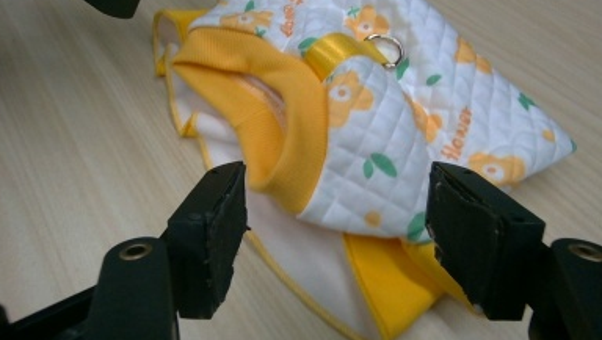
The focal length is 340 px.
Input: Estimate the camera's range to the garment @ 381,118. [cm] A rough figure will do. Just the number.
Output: 15
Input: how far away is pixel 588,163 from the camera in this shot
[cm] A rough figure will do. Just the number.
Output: 19
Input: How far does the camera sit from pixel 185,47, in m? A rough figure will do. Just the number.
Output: 0.19
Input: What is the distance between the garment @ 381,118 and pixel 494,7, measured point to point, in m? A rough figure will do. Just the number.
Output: 0.18
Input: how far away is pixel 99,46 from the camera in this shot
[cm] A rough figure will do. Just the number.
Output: 23
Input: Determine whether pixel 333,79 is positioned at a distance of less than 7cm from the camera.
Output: Nope
